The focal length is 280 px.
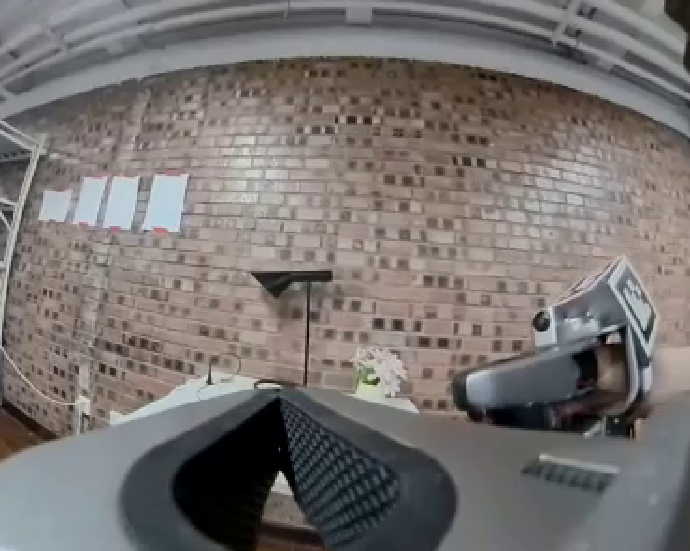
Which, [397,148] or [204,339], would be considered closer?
[204,339]

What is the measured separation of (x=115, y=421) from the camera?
1.018m

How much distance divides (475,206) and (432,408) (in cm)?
84.2

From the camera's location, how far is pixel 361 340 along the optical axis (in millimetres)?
1125

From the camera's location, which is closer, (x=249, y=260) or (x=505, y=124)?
(x=249, y=260)

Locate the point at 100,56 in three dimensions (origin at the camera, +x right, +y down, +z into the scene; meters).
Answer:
(-1.727, -1.643, 1.209)

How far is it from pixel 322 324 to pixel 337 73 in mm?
1224

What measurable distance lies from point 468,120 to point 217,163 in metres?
1.227

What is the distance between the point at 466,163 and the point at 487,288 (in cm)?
55.0

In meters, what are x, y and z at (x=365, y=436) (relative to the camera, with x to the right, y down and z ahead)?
(0.007, 0.043, 0.073)

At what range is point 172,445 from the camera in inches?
2.22

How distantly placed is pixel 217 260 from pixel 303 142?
666mm

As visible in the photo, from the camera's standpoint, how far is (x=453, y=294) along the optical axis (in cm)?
116.0

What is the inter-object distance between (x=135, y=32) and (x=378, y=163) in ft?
5.338

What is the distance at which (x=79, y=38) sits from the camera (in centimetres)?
88.7

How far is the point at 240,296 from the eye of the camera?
1119mm

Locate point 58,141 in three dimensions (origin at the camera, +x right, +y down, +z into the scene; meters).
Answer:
(-1.882, -0.901, 1.145)

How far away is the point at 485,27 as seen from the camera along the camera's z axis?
1.385 meters

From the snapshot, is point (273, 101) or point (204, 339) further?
point (273, 101)

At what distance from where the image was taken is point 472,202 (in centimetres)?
120.4

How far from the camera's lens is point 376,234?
1.171 meters
